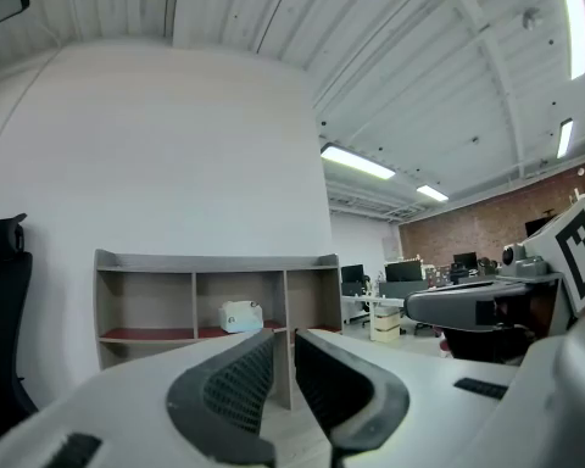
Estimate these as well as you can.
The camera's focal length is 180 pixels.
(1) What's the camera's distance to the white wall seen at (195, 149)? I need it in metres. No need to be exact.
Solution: Approximately 0.72 m.
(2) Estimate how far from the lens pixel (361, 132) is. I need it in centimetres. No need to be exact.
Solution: Around 204 cm.
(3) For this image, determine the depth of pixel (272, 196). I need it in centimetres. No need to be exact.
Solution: The depth is 83 cm.
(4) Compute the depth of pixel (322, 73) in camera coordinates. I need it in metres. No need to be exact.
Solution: Depth: 1.34 m.
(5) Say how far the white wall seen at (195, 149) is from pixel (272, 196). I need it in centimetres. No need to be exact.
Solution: My estimate is 41 cm.
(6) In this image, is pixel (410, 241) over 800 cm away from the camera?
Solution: No.
